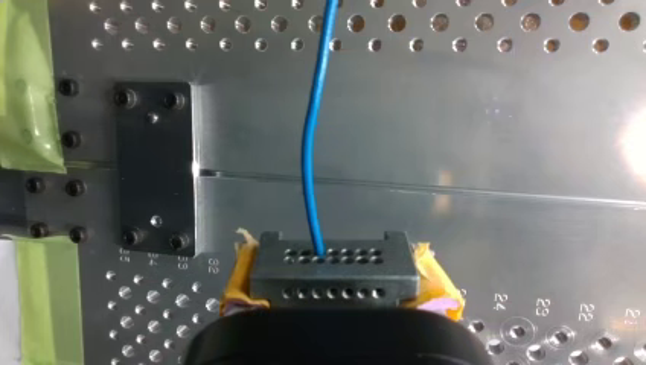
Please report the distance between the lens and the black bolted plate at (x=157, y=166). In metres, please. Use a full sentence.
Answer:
The distance from the camera to the black bolted plate at (x=157, y=166) is 0.264 metres.
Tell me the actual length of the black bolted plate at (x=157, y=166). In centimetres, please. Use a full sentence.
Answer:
The maximum extent of the black bolted plate at (x=157, y=166) is roughly 9.8 centimetres.
